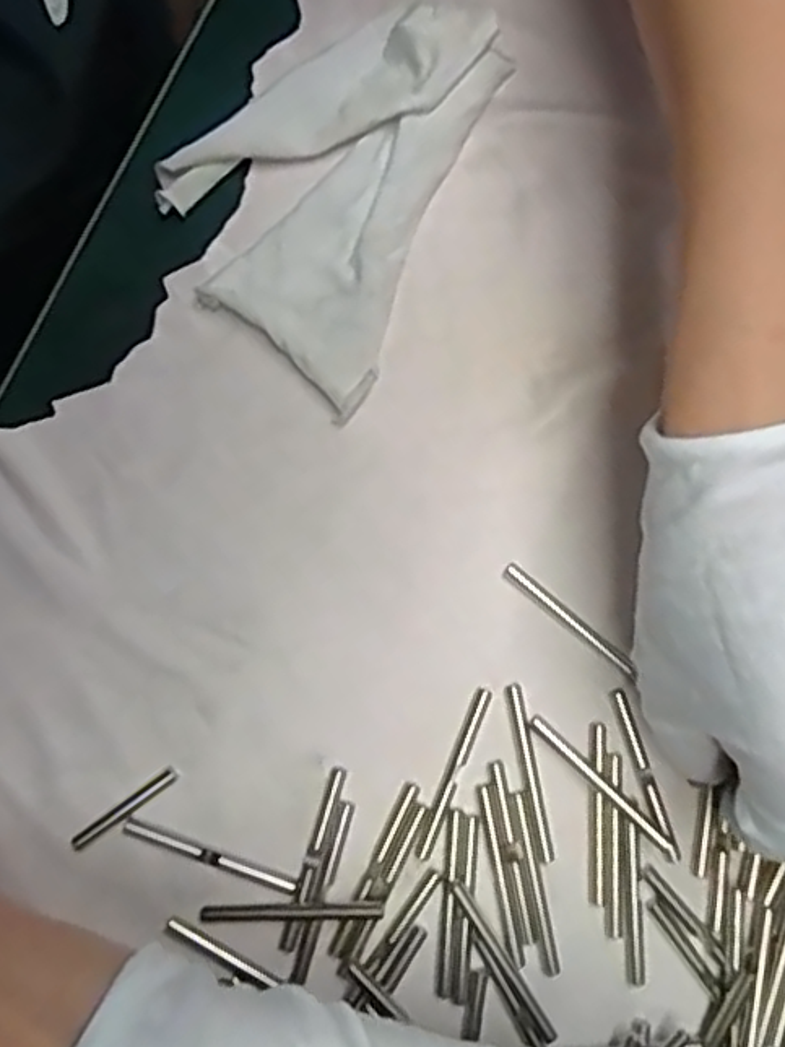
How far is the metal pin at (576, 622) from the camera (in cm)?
29.3
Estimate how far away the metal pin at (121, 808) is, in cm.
27.5
